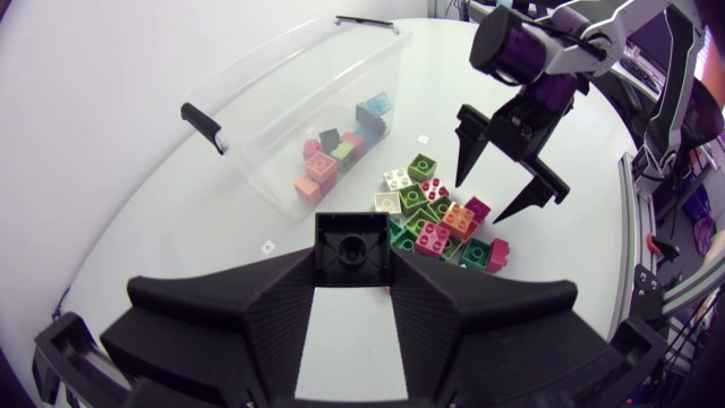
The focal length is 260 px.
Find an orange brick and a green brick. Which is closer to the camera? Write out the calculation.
Orange brick: at (321, 164), depth ≈ 31.1 cm
Green brick: at (421, 169), depth ≈ 35.2 cm
Depths: 31.1 < 35.2
Closer to the camera: orange brick
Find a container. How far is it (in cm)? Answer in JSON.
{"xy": [341, 58], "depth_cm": 40.7}
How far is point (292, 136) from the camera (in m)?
0.240
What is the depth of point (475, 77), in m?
0.522
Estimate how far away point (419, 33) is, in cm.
70.2
